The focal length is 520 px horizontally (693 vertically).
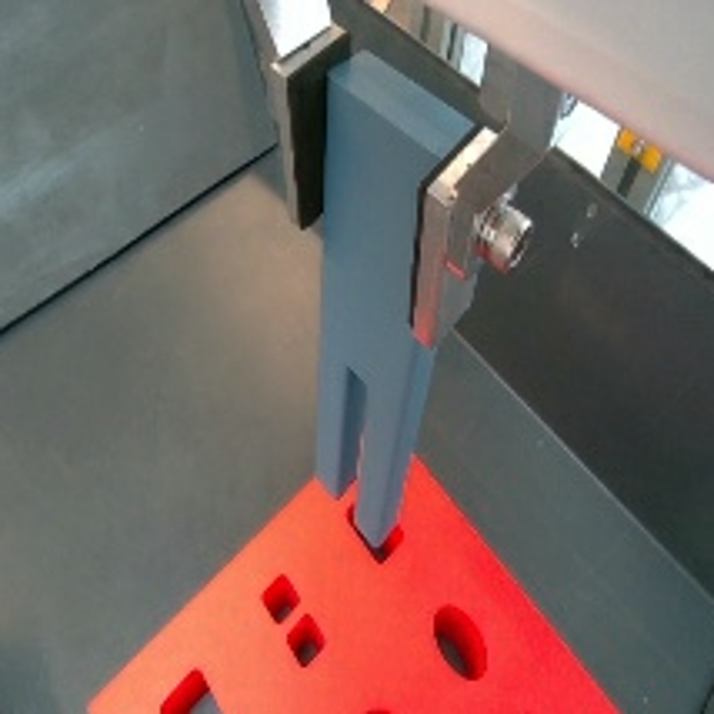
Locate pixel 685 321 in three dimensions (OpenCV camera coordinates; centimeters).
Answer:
(20.7, -1.6, 32.9)

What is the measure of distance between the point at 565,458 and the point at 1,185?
509 mm

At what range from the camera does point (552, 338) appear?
16.14 inches

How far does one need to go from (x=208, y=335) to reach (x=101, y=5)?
0.246m

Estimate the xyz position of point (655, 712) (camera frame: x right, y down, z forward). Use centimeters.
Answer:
(20.2, 18.1, 35.2)

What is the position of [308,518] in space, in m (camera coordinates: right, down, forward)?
(-0.032, 0.080, 0.344)

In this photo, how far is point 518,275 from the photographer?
410 mm

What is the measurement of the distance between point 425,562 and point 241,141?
0.389 metres

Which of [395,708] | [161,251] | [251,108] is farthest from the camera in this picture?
[251,108]

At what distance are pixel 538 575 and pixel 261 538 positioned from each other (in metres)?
0.207

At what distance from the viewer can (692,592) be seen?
0.391 meters

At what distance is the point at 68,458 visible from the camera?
1.318ft

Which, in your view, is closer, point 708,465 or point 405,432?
point 405,432

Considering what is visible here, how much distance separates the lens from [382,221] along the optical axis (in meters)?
0.139

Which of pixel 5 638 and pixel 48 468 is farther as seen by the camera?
pixel 48 468

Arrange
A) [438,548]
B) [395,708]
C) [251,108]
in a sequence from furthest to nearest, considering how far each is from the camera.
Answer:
[251,108]
[438,548]
[395,708]

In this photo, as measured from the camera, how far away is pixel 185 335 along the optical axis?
460 millimetres

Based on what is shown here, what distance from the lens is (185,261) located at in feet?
1.637

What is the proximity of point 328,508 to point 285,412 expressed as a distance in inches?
4.11

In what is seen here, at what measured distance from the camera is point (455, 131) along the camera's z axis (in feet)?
0.407

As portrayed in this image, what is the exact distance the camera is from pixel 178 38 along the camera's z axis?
50.9 centimetres

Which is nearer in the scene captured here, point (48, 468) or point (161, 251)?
point (48, 468)

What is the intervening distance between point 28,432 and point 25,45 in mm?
247
